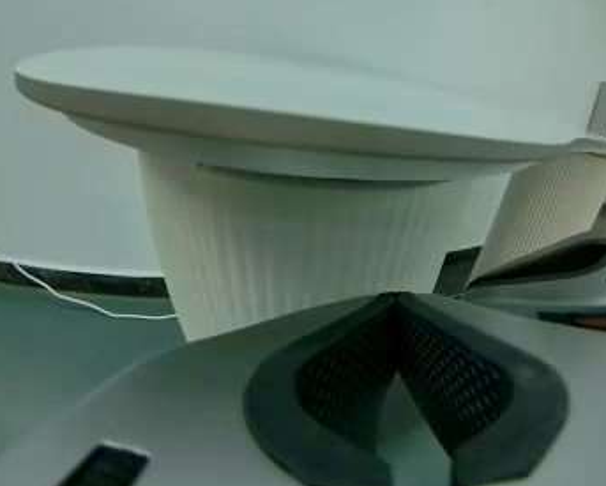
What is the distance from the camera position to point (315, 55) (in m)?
0.542

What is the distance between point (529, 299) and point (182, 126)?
0.459ft

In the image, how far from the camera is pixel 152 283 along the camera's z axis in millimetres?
883

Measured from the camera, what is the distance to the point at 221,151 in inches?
2.88

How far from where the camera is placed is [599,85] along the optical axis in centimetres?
61.1

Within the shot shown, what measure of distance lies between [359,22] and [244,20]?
0.907 ft

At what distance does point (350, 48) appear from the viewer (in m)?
0.534

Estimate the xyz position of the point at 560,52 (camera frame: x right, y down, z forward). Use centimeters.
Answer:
(96.4, -69.5, 52.0)

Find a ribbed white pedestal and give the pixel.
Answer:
(301,244)

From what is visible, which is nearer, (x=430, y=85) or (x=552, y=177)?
(x=552, y=177)

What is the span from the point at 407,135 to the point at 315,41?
2.080 ft

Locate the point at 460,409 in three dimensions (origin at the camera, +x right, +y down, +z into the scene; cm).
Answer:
(4.2, 5.3, 6.9)

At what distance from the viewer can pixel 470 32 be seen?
1.642 feet

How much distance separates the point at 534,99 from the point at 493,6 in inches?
16.87

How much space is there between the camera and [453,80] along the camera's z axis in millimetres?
595

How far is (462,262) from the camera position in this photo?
1098 mm

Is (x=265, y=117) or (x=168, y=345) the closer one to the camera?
(x=265, y=117)

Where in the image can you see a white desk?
(283, 108)

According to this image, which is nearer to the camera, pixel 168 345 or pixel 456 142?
pixel 456 142
